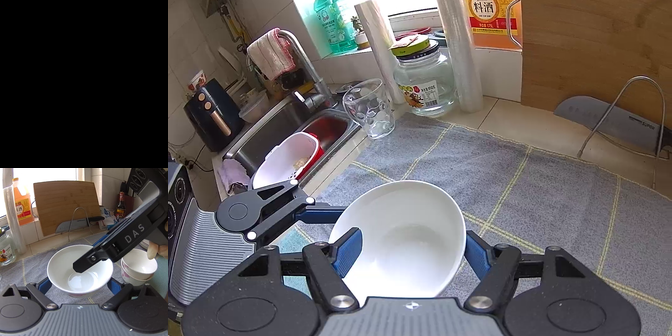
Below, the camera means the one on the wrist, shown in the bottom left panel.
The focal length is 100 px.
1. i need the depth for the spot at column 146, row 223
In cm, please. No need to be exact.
~7 cm
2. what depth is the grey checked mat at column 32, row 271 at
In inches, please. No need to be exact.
~11 in
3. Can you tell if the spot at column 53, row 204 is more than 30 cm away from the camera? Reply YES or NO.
YES
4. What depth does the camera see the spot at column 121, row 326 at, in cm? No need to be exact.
~4 cm
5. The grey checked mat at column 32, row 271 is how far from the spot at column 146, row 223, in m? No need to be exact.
~0.33 m
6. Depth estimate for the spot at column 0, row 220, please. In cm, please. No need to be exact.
~37 cm
